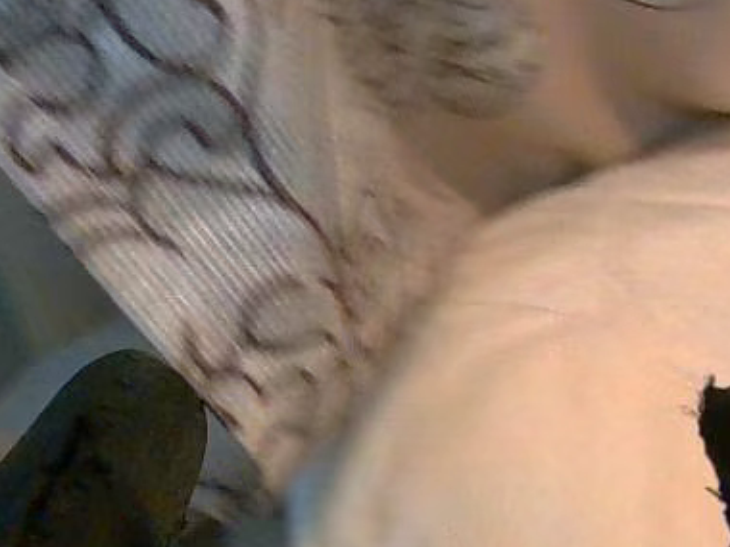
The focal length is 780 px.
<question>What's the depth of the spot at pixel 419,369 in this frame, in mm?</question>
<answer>303 mm or so.</answer>
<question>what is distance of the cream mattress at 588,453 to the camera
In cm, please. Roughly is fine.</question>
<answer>Its depth is about 28 cm.</answer>
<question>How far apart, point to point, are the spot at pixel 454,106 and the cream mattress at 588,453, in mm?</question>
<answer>142 mm</answer>
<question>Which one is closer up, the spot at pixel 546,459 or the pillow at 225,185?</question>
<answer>The pillow at 225,185 is in front.</answer>
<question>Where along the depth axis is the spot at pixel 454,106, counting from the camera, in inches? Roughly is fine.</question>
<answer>Its depth is about 12 in.</answer>
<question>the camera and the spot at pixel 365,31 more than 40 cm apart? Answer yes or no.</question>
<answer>no</answer>
